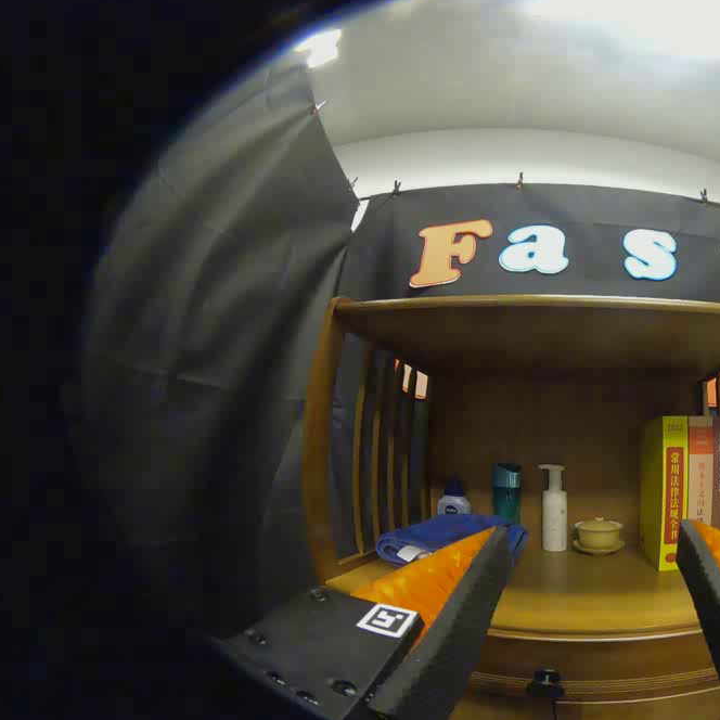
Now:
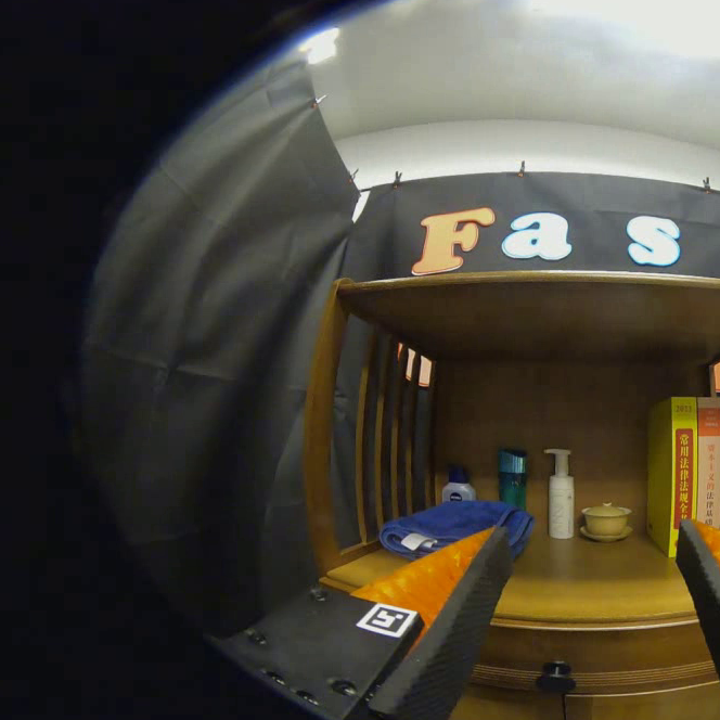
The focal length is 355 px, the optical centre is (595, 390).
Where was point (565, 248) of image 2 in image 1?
[562, 262]
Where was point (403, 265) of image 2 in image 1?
[401, 275]
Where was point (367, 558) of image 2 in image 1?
[364, 568]
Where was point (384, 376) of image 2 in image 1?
[380, 392]
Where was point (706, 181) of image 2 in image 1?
[703, 193]
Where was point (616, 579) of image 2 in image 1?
[606, 593]
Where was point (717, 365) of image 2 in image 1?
[710, 383]
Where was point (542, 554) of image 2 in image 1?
[535, 567]
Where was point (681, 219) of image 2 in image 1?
[678, 232]
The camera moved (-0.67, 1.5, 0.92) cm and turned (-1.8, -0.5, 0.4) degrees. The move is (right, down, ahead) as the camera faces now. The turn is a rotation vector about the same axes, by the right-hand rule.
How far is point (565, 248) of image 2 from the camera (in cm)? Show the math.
Match in image 1: (562, 262)
Lens distortion: too large to triangulate
Depth ≈ 133.2 cm
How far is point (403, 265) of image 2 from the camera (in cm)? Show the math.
Match in image 1: (401, 275)
Lens distortion: too large to triangulate
Depth ≈ 116.3 cm
